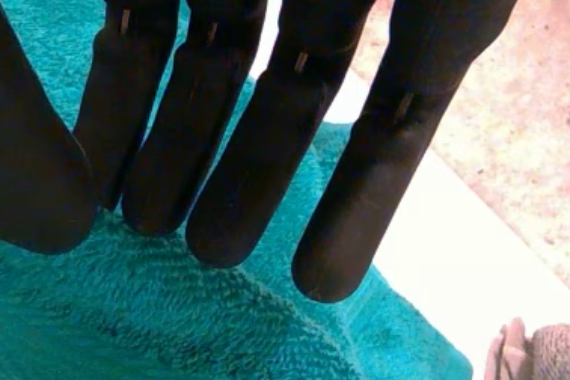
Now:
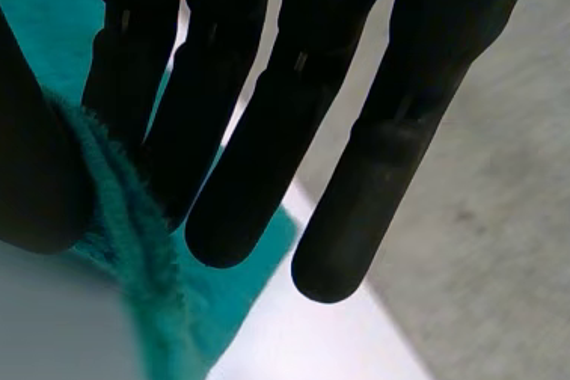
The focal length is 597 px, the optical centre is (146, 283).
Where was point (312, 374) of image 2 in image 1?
[457, 283]
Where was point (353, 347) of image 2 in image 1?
[485, 258]
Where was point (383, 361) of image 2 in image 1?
[514, 268]
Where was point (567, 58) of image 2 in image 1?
out of view
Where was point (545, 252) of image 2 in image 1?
out of view
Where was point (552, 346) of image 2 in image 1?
out of view
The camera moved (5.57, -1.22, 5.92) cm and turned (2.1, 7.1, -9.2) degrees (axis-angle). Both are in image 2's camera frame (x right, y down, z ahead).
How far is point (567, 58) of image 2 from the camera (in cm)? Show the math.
Same point in image 1: out of view, so can't triangulate
Depth ≈ 46.3 cm
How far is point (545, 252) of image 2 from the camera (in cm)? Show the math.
Same point in image 1: out of view, so can't triangulate
Depth ≈ 50.6 cm
